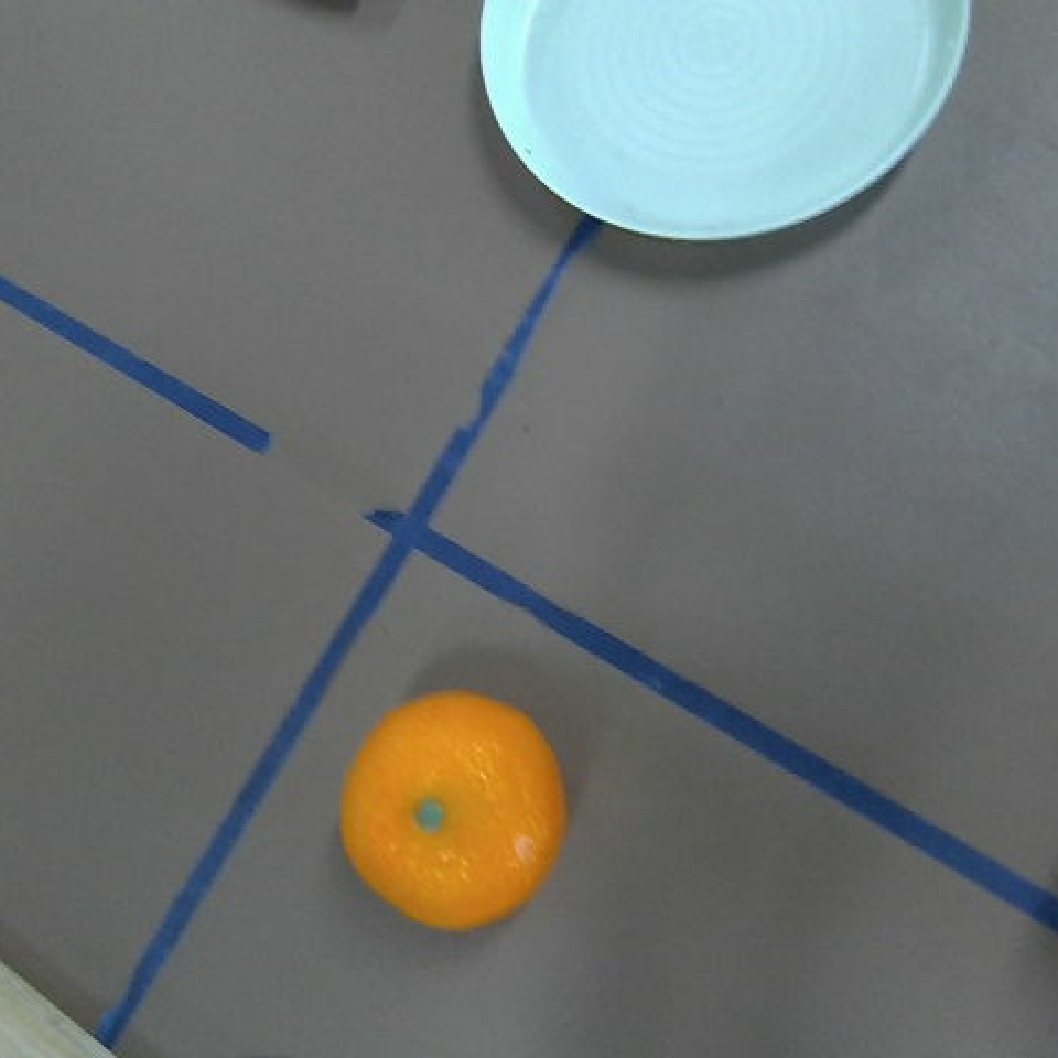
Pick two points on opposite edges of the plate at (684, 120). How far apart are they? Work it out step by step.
True span ≈ 16.4 cm
Edges: (497, 120), (931, 120)
Apparent span = 931 - 497 = 434 px
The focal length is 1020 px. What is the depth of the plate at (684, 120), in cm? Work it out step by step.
Depth = focal length × true span / apparent span = 1020 × 16.4 / 434 = 38.5 cm
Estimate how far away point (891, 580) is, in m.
0.361
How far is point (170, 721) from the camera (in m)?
0.406
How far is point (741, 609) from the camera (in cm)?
36.9
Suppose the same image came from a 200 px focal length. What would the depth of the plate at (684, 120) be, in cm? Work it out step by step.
Depth = focal length × true span / apparent span = 200 × 16.4 / 434 = 7.6 cm
